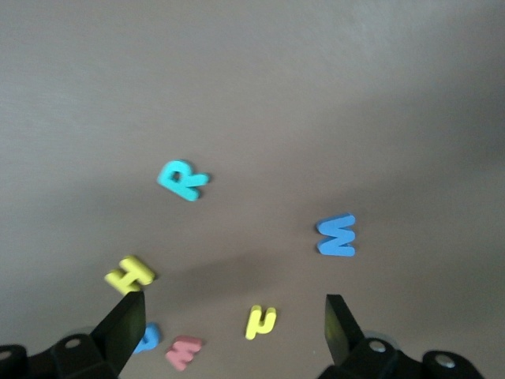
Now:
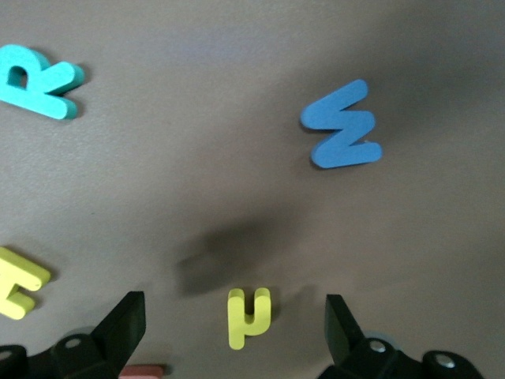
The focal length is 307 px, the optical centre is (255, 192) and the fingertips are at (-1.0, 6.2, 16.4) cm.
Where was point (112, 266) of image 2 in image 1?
[190, 278]
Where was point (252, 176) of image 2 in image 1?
[283, 248]
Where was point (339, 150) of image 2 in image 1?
[333, 247]
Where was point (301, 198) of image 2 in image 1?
[306, 265]
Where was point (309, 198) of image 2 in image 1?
[311, 266]
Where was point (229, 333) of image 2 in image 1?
[247, 329]
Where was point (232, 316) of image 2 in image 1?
[251, 320]
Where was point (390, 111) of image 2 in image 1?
[364, 233]
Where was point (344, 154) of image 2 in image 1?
[335, 249]
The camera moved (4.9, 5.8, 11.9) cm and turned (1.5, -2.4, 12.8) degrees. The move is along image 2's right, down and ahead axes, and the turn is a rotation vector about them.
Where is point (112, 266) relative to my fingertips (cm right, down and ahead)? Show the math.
In image 1: (190, 278)
Lens distortion: small
With the camera's turn undone = (190, 278) rotated by (-1.5, 2.4, -12.8) degrees = (224, 297)
Parallax in x = 224 - 112 = 112 px
Pixels from centre = 224 - 255 = -31 px
Depth = (focal length * move right - pixels from centre * move ahead) / parallax = (307 * 4.9 - (-31) * 11.9) / 112 = (1504.3 - (-368.9)) / 112 = 1873.2 / 112 = 16.7 cm
Right of the camera = (x - centre x) * depth / focal length = (112 - 255) * 16.7 / 307 = -7.8 cm
Down from the camera = (y - centre y) * depth / focal length = (266 - 192) * 16.7 / 307 = 4.0 cm
Offset = (right, down, depth) - fingertips = (-7.8, 4.0, 16.7) - (-1.0, 6.2, 16.4) = (-6.8, -2.2, 0.3) cm
Would the fingertips close on that exact spot? no
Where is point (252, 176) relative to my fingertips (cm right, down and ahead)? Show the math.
In image 1: (283, 248)
Lens distortion: small
With the camera's turn undone = (283, 248) rotated by (-1.5, 2.4, -12.8) degrees = (309, 247)
Parallax in y = 247 - 176 = 71 px
Pixels from centre = 247 - 192 = 55 px
Depth = (focal length * move down - pixels from centre * move ahead) / parallax = (307 * 5.8 - 55 * 11.9) / 71 = (1780.6 - 654.5) / 71 = 1126.1 / 71 = 15.9 cm
Right of the camera = (x - centre x) * depth / focal length = (252 - 255) * 15.9 / 307 = -0.2 cm
Down from the camera = (y - centre y) * depth / focal length = (176 - 192) * 15.9 / 307 = -0.8 cm
Offset = (right, down, depth) - fingertips = (-0.2, -0.8, 15.9) - (-1.0, 6.2, 16.4) = (0.8, -7.0, -0.5) cm
Would the fingertips close on that exact spot? no
